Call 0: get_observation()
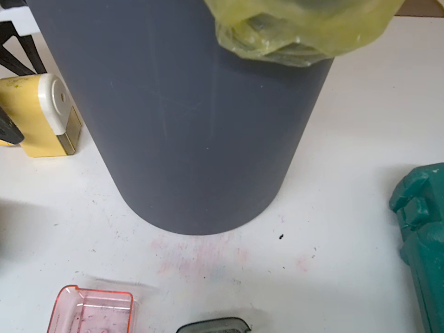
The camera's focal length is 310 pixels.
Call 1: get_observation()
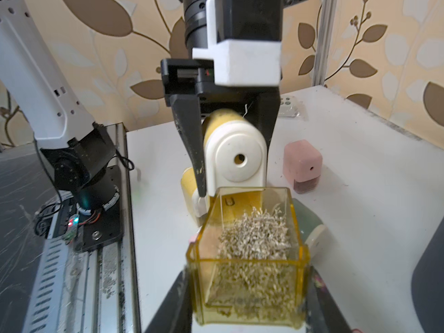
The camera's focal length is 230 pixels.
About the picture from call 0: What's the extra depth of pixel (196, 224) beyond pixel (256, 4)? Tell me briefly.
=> Pixel (196, 224) sits 6.5 in further back.
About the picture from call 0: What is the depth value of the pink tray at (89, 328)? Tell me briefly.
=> About 9.5 in.
